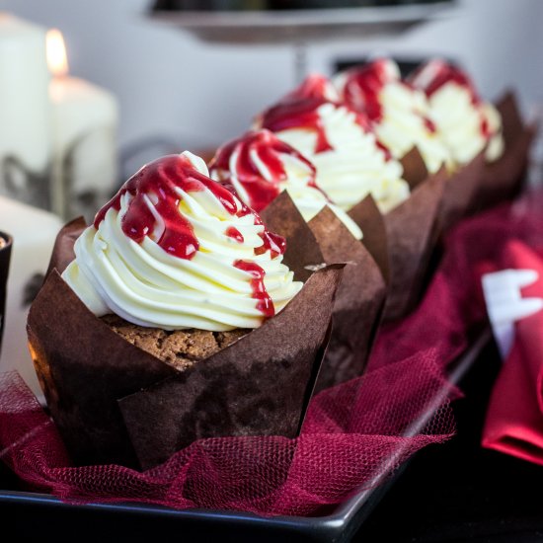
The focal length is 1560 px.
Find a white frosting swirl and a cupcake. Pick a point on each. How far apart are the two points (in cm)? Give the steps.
White frosting swirl: at (175, 276), depth ≈ 41.4 cm
Cupcake: at (176, 321), depth ≈ 41.1 cm
Gap across the image ≈ 1.2 cm
Depth gap = 41.4 − 41.1 = 0.3 cm
Distance = √(gap across the image² + depth gap²) = √(1.2² + 0.3²) = 1.2 cm
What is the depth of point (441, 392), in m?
0.467
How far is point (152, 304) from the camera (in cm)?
41.1
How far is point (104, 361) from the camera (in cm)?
40.4
